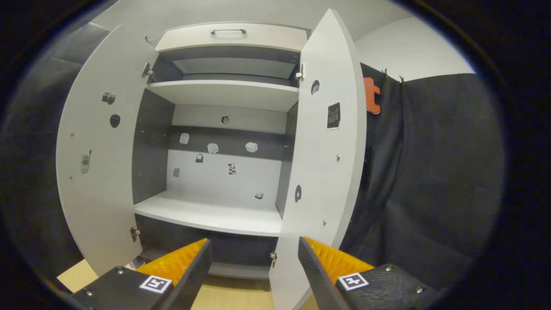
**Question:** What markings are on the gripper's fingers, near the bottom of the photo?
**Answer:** Black and white square tags

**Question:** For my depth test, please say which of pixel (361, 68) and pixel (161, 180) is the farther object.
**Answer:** Pixel (161, 180)

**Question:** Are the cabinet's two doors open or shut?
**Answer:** Both of the cabinet's doors are open.

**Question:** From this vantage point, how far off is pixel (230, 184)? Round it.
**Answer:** 69 centimetres

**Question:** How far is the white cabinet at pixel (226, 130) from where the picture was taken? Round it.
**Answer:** 68 centimetres

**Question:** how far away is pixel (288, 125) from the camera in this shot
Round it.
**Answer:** 65 centimetres

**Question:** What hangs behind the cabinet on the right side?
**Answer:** Dark, creased fabric

